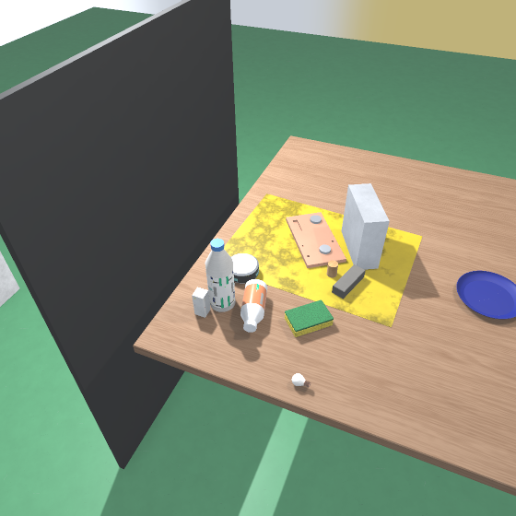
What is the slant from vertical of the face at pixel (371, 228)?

0°

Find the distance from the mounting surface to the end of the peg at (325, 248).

0.007 meters

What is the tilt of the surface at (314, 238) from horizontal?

0°

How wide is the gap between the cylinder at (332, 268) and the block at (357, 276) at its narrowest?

0.024 meters

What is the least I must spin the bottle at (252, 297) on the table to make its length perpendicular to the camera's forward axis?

83°

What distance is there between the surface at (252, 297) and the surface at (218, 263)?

0.125 meters

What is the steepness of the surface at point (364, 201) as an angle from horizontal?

0°

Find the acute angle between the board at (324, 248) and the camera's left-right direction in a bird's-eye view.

77°

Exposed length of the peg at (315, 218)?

0.007 meters

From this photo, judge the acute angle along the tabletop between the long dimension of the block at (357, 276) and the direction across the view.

50°

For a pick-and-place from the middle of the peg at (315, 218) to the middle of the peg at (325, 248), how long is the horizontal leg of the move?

0.133 meters

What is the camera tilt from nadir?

47°

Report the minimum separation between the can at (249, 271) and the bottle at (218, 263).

0.039 meters

